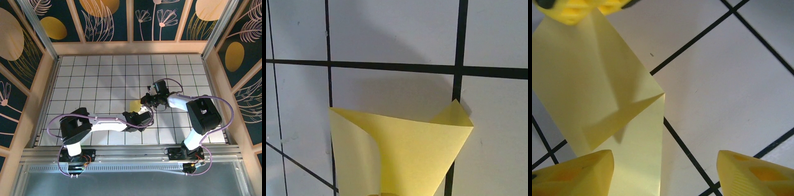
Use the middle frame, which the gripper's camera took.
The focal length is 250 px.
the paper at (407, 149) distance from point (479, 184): 0.04 m
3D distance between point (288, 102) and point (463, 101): 0.18 m
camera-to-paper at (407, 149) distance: 0.12 m
